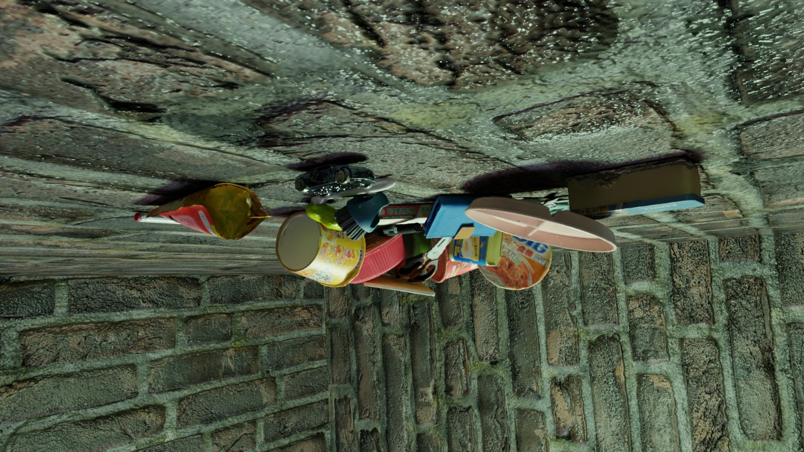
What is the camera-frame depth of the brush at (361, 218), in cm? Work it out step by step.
Opposite edges: (343, 231), (384, 194)
Actual size parallel to the image plane ≈ 8.1 cm
Size in pixels = sqrt((384 - 343)^2 + (231 - 194)^2) = 55 px
Focal length ≈ 580 px
Distance from the camera = focal length * actual size / size in pixels = 580 * 8.1 / 55 = 85.4 cm
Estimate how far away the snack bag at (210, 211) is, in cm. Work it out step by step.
Opposite edges: (135, 217), (269, 216)
Actual size parallel to the image plane ≈ 19.1 cm
Size in pixels = sqrt((269 - 135)^2 + (217 - 216)^2) = 134 px
Distance from the camera = focal length * actual size / size in pixels = 580 * 19.1 / 134 = 82.7 cm
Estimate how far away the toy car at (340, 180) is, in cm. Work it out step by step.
Opposite edges: (295, 187), (373, 172)
Actual size parallel to the image plane ≈ 9.3 cm
Size in pixels = sqrt((373 - 295)^2 + (187 - 172)^2) = 79 px
Distance from the camera = focal length * actual size / size in pixels = 580 * 9.3 / 79 = 68.3 cm
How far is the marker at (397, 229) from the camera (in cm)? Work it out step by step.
Opposite edges: (377, 232), (423, 227)
Actual size parallel to the image plane ≈ 8.4 cm
Size in pixels = sqrt((423 - 377)^2 + (232 - 227)^2) = 46 px
Distance from the camera = focal length * actual size / size in pixels = 580 * 8.4 / 46 = 105.9 cm
